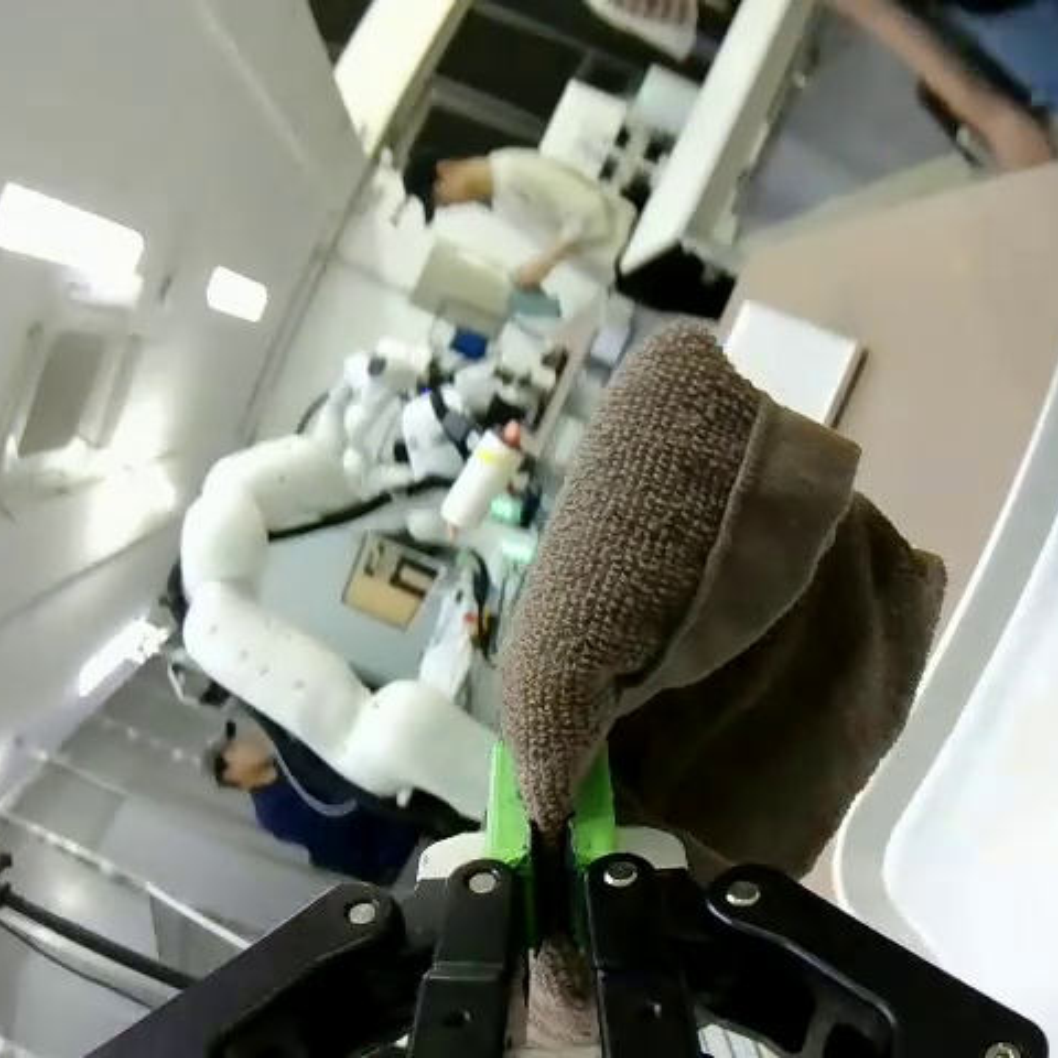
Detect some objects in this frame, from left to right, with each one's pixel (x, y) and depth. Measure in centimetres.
1. white bottle: [494, 461]; 81.7 cm
2. white square box: [810, 369]; 64.5 cm

